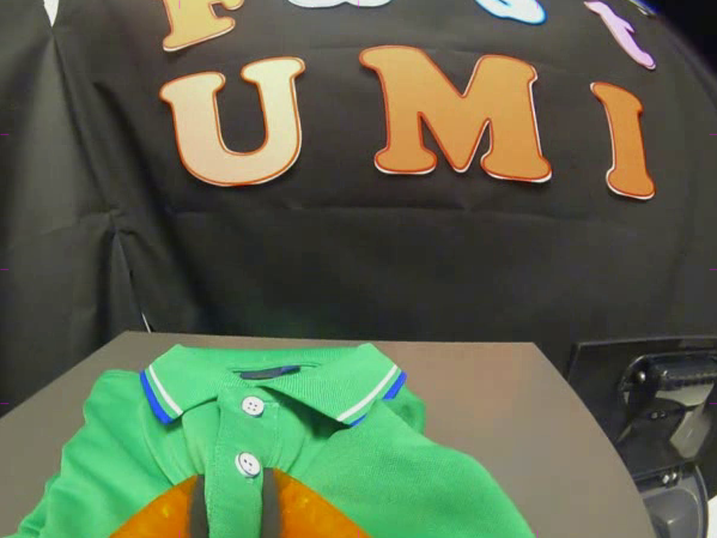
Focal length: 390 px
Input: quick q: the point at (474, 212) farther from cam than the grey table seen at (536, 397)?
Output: Yes
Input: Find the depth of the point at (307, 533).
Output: Approximately 85 millimetres
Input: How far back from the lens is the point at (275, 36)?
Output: Approximately 741 millimetres
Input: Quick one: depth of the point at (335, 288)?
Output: Approximately 872 millimetres
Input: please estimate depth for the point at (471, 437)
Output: Approximately 222 millimetres
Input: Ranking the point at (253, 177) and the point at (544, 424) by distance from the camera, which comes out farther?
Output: The point at (253, 177)
